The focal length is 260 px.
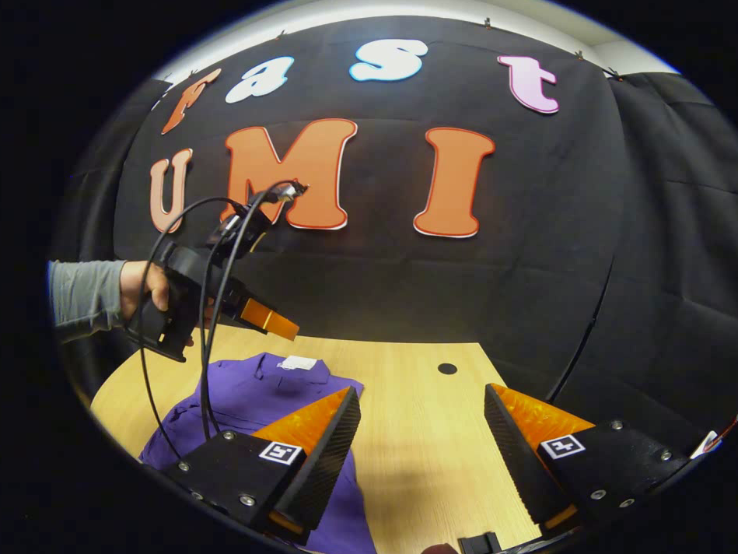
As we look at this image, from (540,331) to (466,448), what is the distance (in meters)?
0.559

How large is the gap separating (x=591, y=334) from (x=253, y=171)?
1.095 m

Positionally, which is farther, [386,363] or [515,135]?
[386,363]

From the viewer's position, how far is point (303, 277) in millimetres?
647

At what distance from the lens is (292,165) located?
507 millimetres

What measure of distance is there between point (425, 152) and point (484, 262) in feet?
1.136

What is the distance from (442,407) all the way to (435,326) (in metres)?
0.298

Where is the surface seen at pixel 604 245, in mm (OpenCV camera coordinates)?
(688, -118, 485)

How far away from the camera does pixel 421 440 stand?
354 millimetres

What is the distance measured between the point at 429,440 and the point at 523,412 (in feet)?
1.222

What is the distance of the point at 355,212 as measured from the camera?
0.554 metres

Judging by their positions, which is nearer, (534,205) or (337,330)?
(534,205)

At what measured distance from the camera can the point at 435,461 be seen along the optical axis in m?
0.297

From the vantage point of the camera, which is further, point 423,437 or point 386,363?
point 386,363

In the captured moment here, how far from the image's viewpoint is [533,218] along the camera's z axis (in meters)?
0.517

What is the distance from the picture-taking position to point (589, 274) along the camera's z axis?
541 millimetres

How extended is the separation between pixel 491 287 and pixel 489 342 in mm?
240

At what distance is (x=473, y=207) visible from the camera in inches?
20.72

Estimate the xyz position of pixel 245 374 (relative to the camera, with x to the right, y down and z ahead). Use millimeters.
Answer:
(-314, 260, 511)

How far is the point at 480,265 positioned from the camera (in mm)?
595

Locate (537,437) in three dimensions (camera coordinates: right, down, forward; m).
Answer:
(0.064, 0.075, 0.063)
